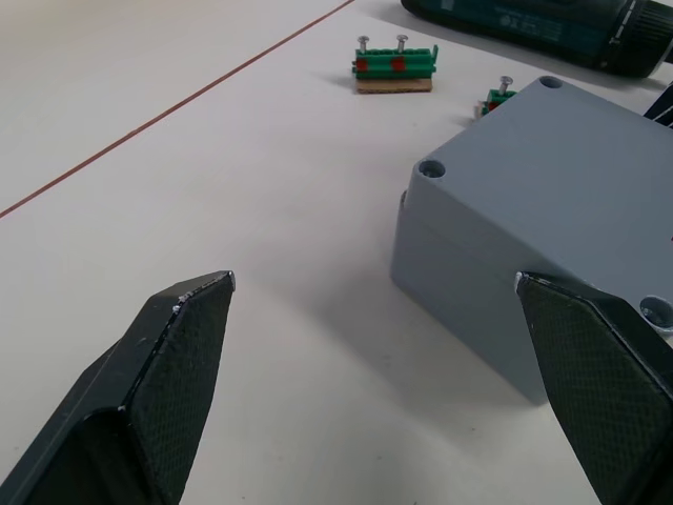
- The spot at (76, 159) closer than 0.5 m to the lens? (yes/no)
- Yes.
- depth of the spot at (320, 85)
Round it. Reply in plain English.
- Relative to the camera, the spot at (320, 85) sits at a depth of 0.25 m.
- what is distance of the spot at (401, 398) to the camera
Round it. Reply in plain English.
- From where the picture was taken, the spot at (401, 398) is about 0.14 m away.
